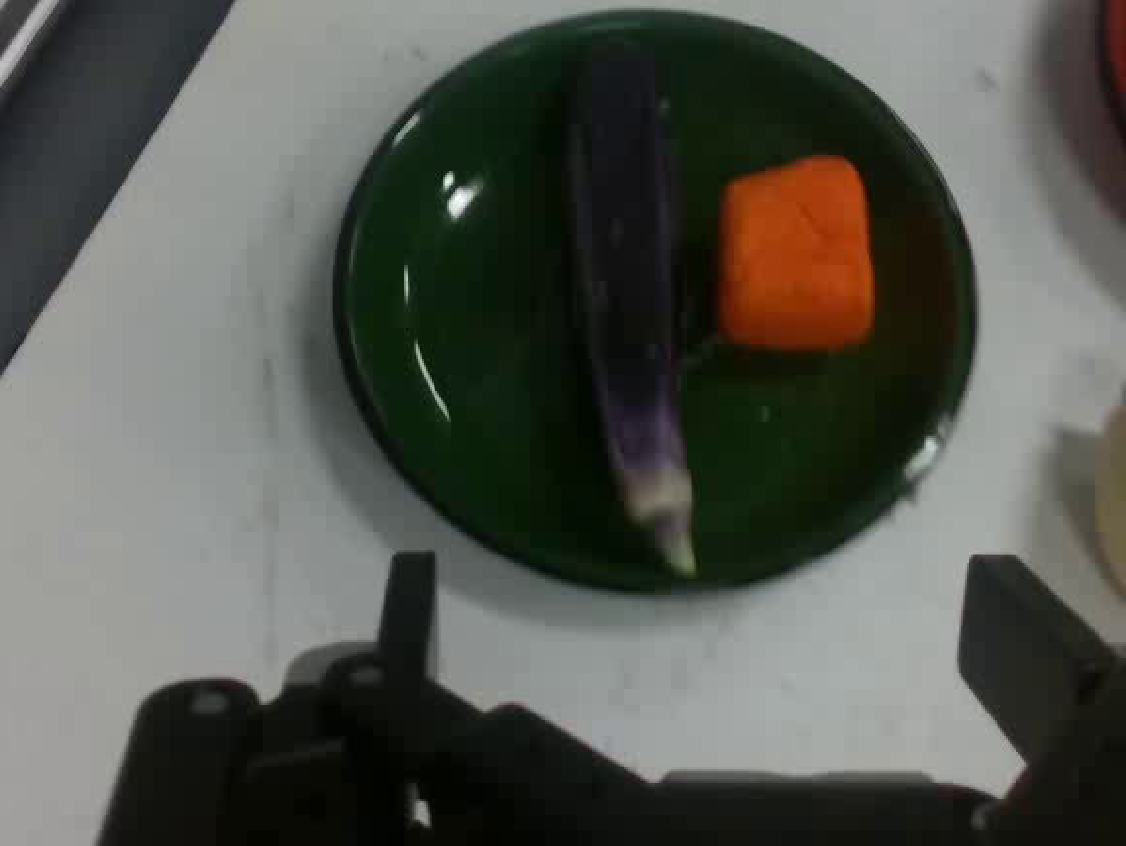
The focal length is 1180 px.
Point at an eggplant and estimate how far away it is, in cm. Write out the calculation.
Position in the image: (630, 297)
Edges: (583, 314), (677, 309)
Apparent size = √((677 − 583)² + (314 − 309)²) = 94 px
Physical size ≈ 3.2 cm
Depth = focal length × physical size ÷ apparent size = 1180 × 3.2 ÷ 94 = 40.2 cm
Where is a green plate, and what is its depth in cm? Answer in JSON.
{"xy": [442, 377], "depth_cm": 42.7}
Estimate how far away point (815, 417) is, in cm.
41.8
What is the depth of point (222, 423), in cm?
43.0
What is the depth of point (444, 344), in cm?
43.2
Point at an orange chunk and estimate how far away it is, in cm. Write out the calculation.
Position in the image: (797, 252)
Edges: (796, 159), (796, 350)
Apparent size = 350 − 159 = 191 px
Physical size ≈ 6.4 cm
Depth = focal length × physical size ÷ apparent size = 1180 × 6.4 ÷ 191 = 39.5 cm
